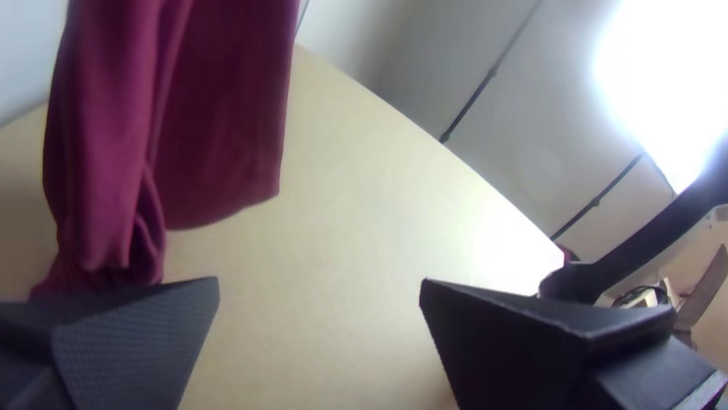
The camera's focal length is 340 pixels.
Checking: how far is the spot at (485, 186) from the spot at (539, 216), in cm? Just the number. 117.6
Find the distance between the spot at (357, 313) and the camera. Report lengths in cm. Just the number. 34.2
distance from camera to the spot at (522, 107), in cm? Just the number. 137.8
